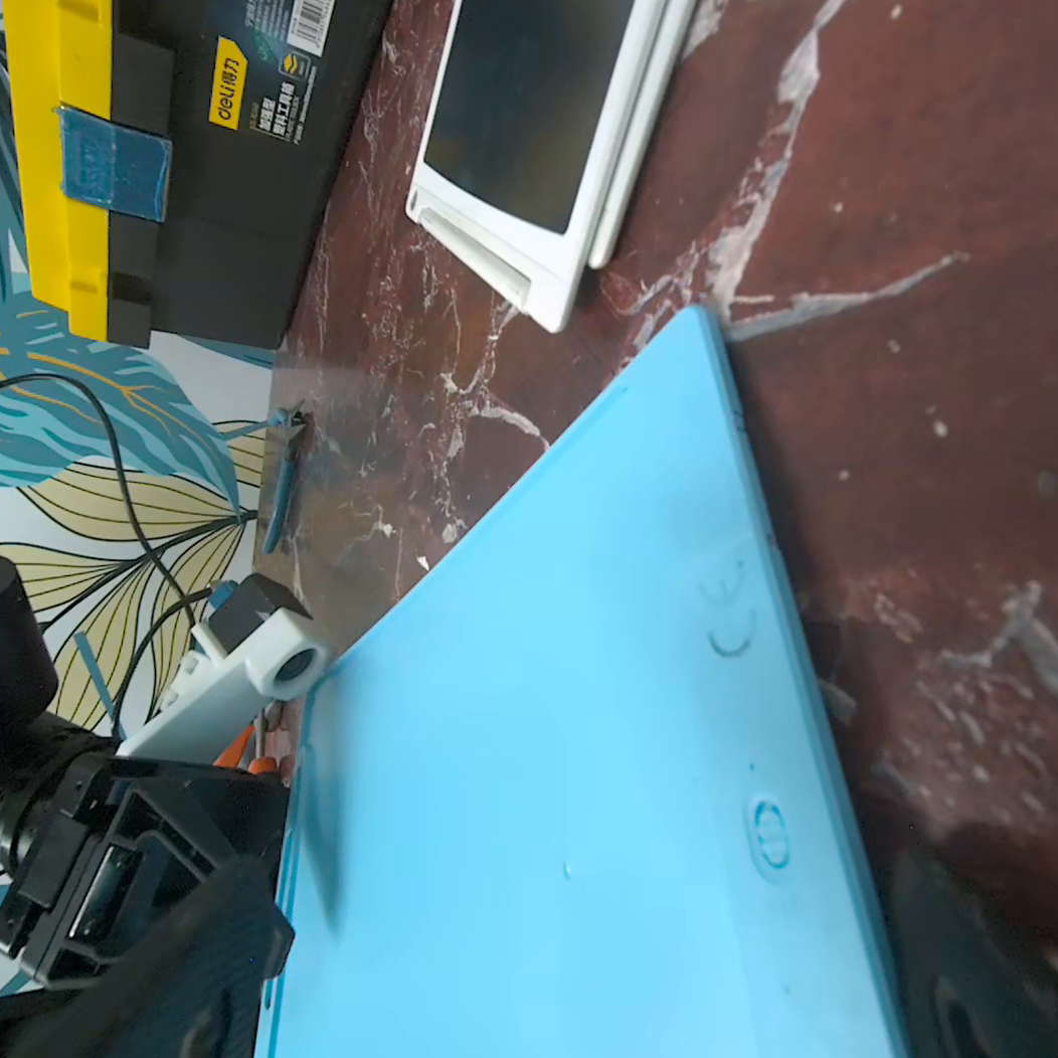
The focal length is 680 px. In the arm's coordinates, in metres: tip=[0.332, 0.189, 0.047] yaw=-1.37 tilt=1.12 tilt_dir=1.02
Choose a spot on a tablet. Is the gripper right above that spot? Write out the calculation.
Tablet: pixel (570, 9)
Where the gripper would land: (750, 854)
Error right in the image ≈ -0.048 m
Error up in the image ≈ 0.195 m
Image right, in the arm's axes = (cos(yaw), sin(yaw)) = (cos(-1.37), sin(-1.37)) = (0.199, -0.980)
Image up, in the arm's axes = (-sin(yaw), cos(yaw)) = (0.980, 0.199)
Move = error right · image right + error up · image up = -0.048 · (0.199, -0.980) + 0.195 · (0.980, 0.199) = (0.182, 0.086) m
New position = tip + move = (0.332, 0.189) + (0.182, 0.086) = (0.514, 0.275) m
Length of the move = √(0.182² + 0.086²) = 0.201 m
Lined up (within 0.02 m)? 0.201 ≥ 0.02, so no
